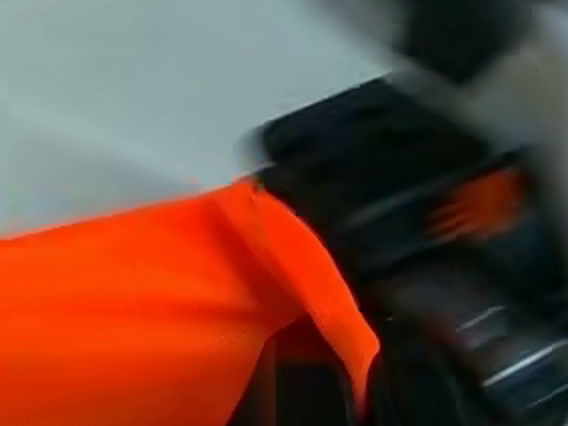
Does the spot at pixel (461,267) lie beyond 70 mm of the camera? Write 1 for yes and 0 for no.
1
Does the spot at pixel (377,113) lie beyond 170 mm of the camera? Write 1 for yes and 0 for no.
0
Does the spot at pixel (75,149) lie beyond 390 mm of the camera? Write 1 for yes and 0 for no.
0
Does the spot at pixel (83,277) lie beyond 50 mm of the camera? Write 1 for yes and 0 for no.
1
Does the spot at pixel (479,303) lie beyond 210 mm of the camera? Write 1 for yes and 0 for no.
0
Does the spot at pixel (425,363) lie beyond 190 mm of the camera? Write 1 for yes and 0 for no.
0
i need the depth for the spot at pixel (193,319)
~106 mm
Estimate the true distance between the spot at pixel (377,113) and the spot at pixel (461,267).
~31 mm
